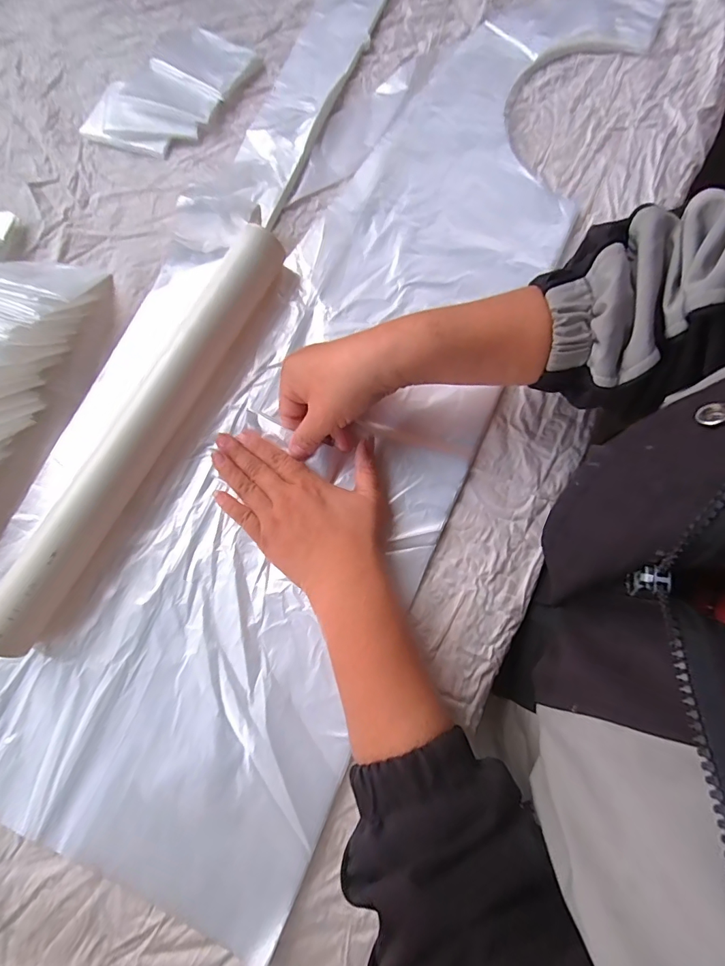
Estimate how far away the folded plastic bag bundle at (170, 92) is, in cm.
42.3
